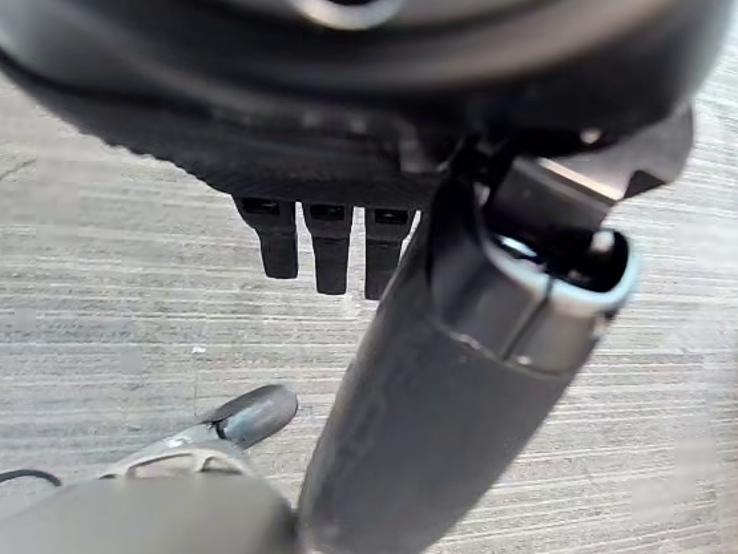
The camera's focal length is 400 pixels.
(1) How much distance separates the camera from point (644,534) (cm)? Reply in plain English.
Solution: Measured from the camera, point (644,534) is 69 centimetres away.
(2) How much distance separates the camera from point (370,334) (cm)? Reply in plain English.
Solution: Measured from the camera, point (370,334) is 7 centimetres away.
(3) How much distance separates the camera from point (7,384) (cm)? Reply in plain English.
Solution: Measured from the camera, point (7,384) is 55 centimetres away.
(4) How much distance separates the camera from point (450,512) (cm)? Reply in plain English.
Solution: Measured from the camera, point (450,512) is 7 centimetres away.
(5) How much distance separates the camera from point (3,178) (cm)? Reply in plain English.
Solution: Measured from the camera, point (3,178) is 61 centimetres away.
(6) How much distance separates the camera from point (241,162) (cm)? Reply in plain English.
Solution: Measured from the camera, point (241,162) is 6 centimetres away.
